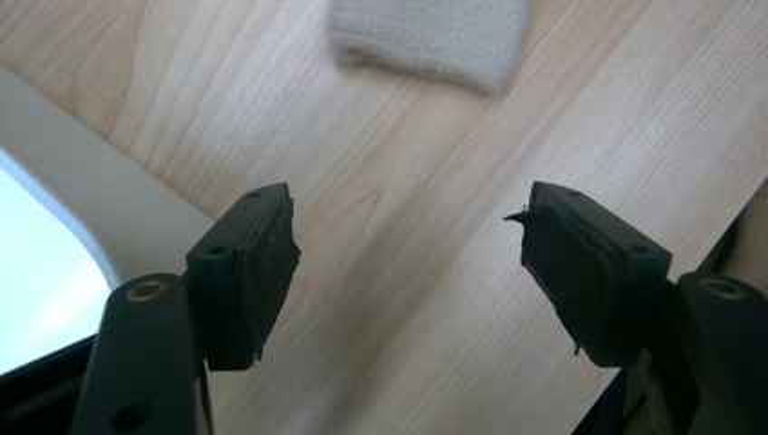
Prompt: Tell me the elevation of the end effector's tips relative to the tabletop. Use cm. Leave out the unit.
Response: 5.3

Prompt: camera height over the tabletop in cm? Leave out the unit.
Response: 16.4

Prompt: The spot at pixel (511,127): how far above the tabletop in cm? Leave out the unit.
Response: 0.0

